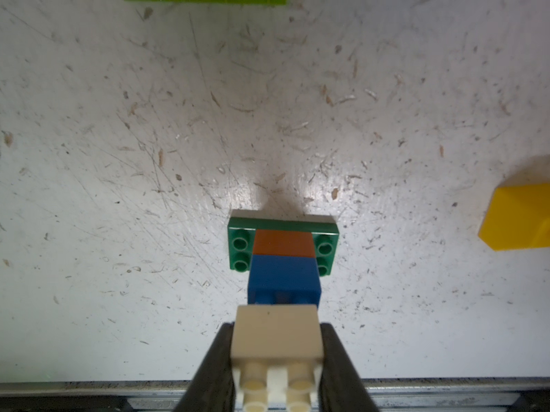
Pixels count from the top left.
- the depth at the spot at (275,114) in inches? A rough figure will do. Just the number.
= 4
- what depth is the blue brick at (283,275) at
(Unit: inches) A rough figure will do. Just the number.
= 4
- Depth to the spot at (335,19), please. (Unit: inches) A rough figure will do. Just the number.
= 4
